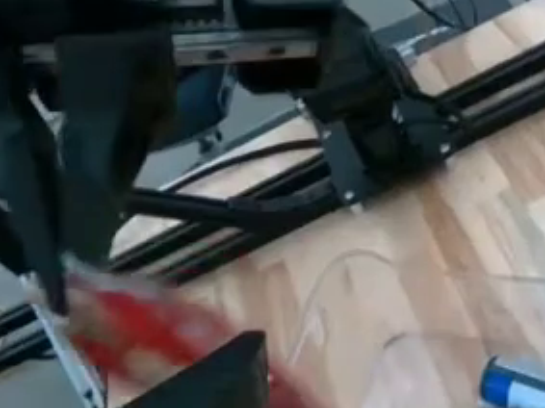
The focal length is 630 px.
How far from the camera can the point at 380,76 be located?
21.46 inches

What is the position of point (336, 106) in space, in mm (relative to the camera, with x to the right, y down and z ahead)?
(59, -87, 569)

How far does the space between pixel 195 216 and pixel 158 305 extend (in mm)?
463

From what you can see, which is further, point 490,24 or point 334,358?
point 490,24

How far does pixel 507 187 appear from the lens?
0.58m

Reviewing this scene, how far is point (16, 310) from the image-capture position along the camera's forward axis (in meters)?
0.78

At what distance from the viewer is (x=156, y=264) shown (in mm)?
725

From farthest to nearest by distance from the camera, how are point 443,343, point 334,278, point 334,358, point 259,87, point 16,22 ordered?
point 334,278
point 334,358
point 443,343
point 259,87
point 16,22

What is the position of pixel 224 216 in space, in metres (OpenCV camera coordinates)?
(-0.046, 0.013, 0.644)

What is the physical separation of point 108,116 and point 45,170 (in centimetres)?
2.3

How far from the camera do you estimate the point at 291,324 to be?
59.5 centimetres

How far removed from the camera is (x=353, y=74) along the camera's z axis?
21.31 inches

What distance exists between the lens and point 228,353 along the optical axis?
0.317 feet

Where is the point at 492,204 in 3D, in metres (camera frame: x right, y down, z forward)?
(0.208, 0.000, 0.573)

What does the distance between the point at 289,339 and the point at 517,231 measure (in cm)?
23.2

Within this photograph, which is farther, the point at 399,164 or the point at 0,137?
the point at 399,164

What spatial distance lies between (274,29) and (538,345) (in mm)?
362

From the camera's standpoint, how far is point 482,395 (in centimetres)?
42.8

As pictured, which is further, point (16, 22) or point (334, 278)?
point (334, 278)

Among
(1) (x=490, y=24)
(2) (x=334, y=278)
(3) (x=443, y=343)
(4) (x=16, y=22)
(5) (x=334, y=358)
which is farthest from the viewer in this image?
(1) (x=490, y=24)

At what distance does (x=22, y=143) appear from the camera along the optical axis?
18.5cm

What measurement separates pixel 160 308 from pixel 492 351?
37.7cm

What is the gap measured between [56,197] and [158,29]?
2.25 inches
